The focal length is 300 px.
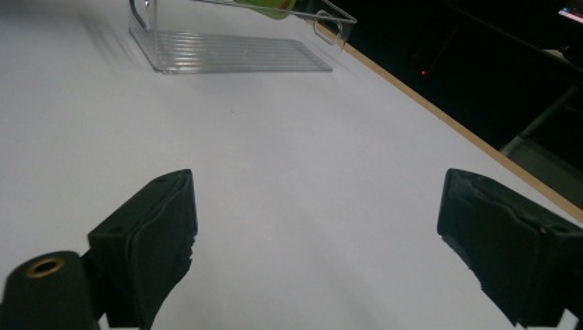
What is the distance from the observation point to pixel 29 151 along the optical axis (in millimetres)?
180

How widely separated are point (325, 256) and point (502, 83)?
5.509 feet

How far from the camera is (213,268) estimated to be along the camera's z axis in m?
0.165

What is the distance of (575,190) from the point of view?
1.343 m

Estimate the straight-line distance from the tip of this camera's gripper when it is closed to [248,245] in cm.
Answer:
8.9

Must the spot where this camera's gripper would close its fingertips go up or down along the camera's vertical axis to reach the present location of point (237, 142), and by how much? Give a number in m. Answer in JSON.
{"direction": "up", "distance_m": 0.025}

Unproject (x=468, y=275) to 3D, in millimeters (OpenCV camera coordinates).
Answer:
(134, 84, 225)

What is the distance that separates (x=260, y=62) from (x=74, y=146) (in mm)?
238

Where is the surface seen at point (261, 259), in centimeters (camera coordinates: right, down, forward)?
(-1.7, 5.7, 17.9)

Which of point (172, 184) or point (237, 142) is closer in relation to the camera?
point (172, 184)

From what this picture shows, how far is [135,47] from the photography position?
0.306m

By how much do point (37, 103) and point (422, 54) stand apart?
192.6 centimetres

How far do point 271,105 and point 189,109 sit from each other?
8.6cm

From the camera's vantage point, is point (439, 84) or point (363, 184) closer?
point (363, 184)

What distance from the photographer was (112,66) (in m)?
0.269

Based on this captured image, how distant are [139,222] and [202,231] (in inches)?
4.80

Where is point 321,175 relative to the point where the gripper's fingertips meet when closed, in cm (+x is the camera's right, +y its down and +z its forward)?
(1.7, 0.2, 14.1)

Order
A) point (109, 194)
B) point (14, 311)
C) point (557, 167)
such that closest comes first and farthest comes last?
point (14, 311) → point (109, 194) → point (557, 167)

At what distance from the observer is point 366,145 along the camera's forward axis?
1.033 ft

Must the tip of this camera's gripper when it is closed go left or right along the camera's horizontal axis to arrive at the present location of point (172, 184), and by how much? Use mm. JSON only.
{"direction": "left", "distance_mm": 40}

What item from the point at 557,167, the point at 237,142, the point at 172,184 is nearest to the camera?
the point at 172,184

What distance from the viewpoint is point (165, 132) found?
0.753 feet

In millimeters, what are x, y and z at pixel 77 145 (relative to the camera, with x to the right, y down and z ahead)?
(-140, -13, 194)

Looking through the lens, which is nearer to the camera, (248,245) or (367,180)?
(248,245)

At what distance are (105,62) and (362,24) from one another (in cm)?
142.4

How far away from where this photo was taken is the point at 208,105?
0.898ft

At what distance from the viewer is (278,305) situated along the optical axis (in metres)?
0.162
